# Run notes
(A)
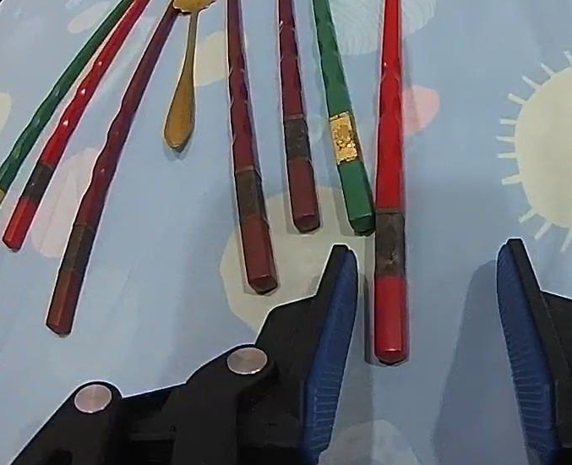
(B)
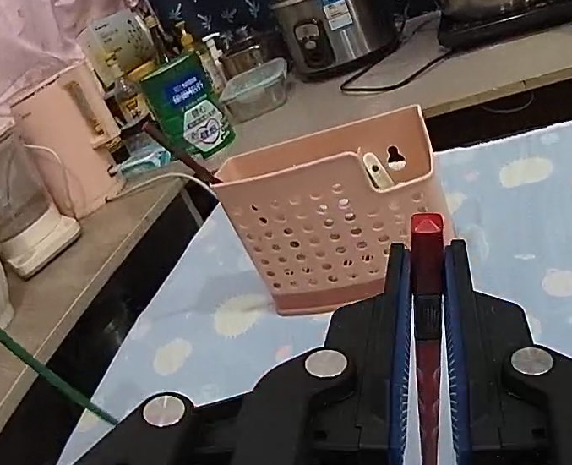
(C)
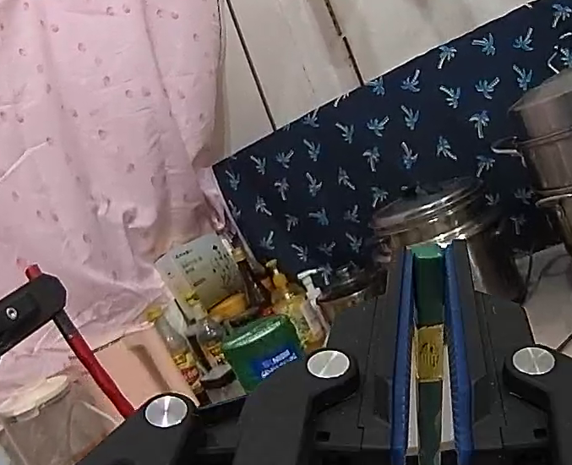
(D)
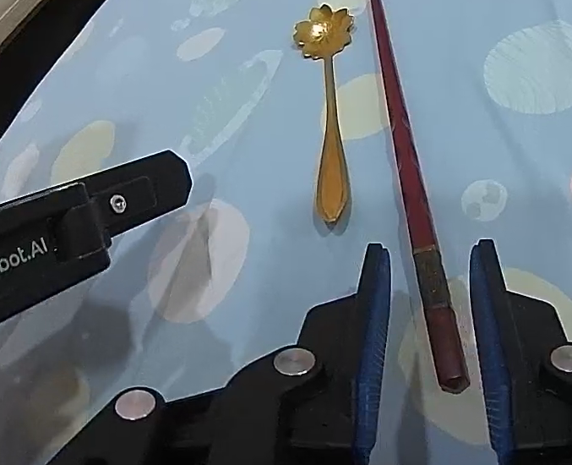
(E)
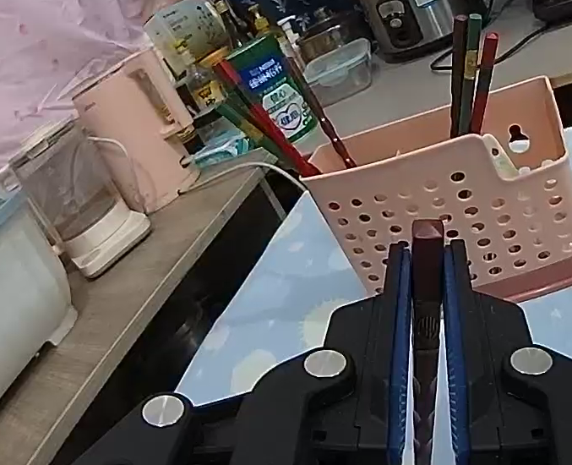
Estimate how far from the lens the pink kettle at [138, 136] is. About 0.850 m
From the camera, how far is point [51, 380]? About 0.557 m
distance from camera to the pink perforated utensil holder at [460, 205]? About 0.337 m
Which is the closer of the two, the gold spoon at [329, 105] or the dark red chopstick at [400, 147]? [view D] The dark red chopstick
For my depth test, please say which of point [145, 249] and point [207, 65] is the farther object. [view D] Point [207, 65]
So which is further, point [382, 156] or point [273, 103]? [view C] Point [273, 103]
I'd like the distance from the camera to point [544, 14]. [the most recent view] About 0.734 m
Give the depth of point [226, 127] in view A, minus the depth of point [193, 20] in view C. -1.141 m
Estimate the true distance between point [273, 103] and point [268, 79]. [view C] About 0.067 m
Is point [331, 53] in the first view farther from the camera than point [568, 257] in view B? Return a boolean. False
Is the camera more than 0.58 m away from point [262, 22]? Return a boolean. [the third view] True
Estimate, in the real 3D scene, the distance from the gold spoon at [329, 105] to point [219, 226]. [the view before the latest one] About 0.063 m
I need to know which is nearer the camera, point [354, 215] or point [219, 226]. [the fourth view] Point [354, 215]
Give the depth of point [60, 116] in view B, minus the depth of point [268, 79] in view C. -0.531 m
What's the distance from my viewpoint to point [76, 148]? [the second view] About 0.891 m
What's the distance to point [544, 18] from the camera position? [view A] About 0.153 m
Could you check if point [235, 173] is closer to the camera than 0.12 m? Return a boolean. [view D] False
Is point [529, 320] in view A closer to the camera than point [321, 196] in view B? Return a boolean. True
